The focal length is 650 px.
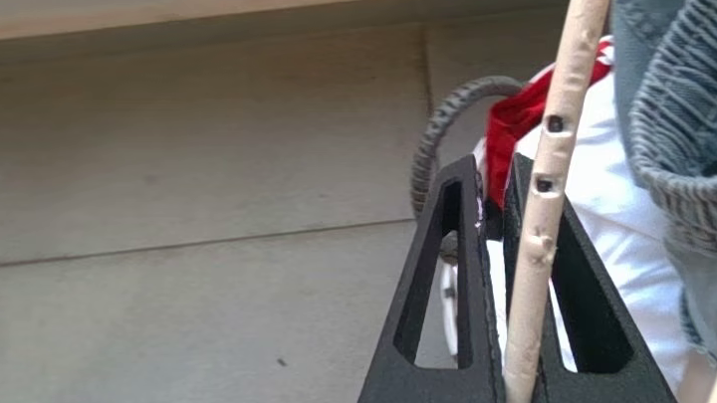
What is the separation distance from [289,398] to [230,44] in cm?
43.6

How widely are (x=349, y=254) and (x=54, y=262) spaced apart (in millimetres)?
357

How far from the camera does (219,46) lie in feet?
2.72

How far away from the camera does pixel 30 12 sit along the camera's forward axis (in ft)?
2.39

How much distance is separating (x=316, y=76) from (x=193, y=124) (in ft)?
0.53

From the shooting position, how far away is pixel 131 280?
81.5 centimetres

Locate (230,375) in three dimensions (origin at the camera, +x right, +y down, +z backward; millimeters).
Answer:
(-148, 205, -785)

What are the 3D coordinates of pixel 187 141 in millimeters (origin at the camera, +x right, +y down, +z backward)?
(-205, -73, -823)

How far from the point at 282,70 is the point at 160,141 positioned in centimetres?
17.2

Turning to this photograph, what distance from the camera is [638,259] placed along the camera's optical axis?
35.2 centimetres

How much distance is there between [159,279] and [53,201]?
164 mm

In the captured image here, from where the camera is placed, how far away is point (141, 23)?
77.2 cm

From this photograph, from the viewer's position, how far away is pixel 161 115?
2.720 ft

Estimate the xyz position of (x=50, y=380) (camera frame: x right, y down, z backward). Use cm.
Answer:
(-36.2, 21.3, -81.4)

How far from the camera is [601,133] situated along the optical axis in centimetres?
36.5

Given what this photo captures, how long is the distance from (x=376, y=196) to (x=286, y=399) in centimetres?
26.1

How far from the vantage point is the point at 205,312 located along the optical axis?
798 mm

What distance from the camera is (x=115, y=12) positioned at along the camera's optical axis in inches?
29.32
